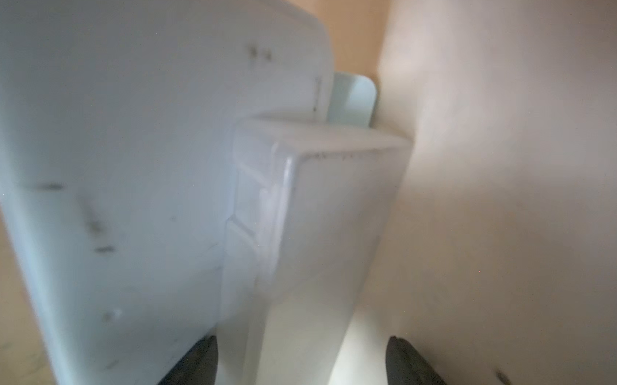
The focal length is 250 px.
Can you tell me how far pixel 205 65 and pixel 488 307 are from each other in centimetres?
10.4

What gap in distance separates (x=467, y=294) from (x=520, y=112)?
54 millimetres

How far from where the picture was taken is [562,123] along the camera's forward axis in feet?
0.210

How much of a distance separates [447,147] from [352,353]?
0.317ft

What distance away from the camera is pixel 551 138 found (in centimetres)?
6.6

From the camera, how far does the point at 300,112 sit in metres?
0.076

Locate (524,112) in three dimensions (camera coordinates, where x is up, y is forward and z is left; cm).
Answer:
(2.0, 6.8, -5.8)

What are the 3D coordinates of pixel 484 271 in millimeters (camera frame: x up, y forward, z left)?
(-24, 79, -56)

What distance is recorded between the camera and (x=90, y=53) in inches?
1.70

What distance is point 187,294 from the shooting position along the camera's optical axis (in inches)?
2.86

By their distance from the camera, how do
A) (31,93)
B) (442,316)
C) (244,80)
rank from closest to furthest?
(31,93) → (244,80) → (442,316)

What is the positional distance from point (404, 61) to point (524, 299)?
7.9 cm

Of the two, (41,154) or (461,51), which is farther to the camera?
(461,51)

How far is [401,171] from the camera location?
0.282 feet

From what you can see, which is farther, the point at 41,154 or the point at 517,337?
the point at 517,337

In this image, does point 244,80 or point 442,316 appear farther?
point 442,316

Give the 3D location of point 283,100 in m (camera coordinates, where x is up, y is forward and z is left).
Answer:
(0.024, 0.070, 0.007)

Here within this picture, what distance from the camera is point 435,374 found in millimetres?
70

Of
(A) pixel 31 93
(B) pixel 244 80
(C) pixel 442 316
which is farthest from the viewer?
(C) pixel 442 316

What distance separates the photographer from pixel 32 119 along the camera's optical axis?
0.040 meters

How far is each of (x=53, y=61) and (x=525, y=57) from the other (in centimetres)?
10.5

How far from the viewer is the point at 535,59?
2.63 inches

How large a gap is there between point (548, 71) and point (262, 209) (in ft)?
0.262
